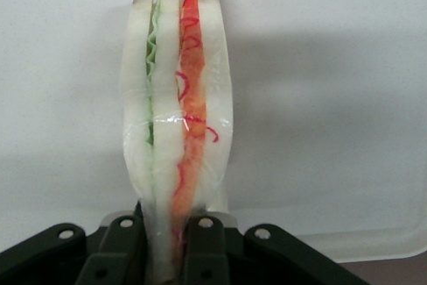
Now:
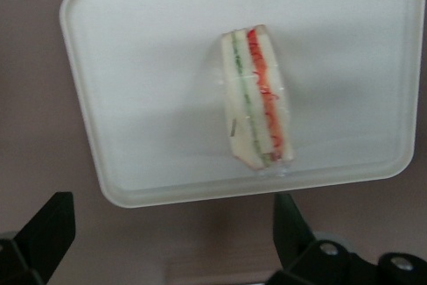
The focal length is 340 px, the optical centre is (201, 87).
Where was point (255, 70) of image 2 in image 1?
[180, 69]
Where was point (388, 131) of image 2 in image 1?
[411, 181]
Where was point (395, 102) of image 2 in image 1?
[424, 134]
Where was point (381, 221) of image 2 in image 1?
out of view
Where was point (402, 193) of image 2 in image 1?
out of view
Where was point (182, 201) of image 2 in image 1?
hidden
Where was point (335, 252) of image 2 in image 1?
on the gripper
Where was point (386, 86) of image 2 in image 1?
[412, 108]
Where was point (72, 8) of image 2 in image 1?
out of view
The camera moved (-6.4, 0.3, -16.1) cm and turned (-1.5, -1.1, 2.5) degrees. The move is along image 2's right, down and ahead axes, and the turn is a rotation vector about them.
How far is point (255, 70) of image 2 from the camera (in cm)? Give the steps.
In image 1: (180, 69)
Lens distortion: small
Without the rotation = (180, 69) rotated by (1.5, 1.1, -2.5) degrees = (186, 61)
Disparity in x = 186 − 255 = -69 px
Pixels from centre = 186 − 201 = -15 px
Depth = (focal length × move right − pixels from centre × move ahead) ÷ disparity = (340 × (-6.4) − (-15) × (-16.1)) ÷ (-69) = (-2176 − 241.5) ÷ (-69) = -2417.5 ÷ (-69) = 35.0 cm
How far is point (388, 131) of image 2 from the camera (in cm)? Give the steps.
In image 1: (411, 181)
Lens distortion: small
Without the rotation = (411, 181) rotated by (1.5, 1.1, -2.5) degrees = (422, 163)
Disparity in x = 422 − 388 = 34 px
Pixels from centre = 422 − 201 = 221 px
Depth = (focal length × move right − pixels from centre × move ahead) ÷ disparity = (340 × (-6.4) − 221 × (-16.1)) ÷ 34 = (-2176 − (-3558.1)) ÷ 34 = 1382.1 ÷ 34 = 40.6 cm
